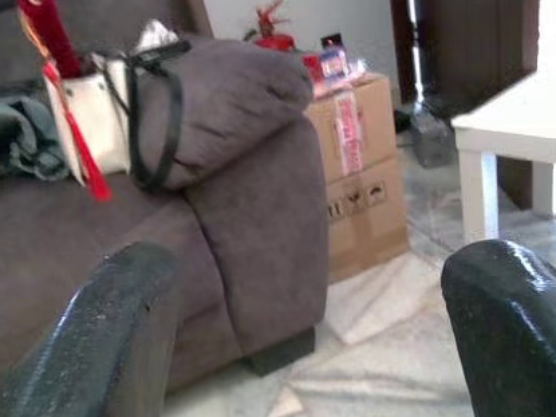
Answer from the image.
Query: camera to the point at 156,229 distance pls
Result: It's 0.809 m away.
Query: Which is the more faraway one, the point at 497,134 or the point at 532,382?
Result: The more distant is the point at 497,134.
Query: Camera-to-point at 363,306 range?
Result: Roughly 1.144 m from the viewpoint.
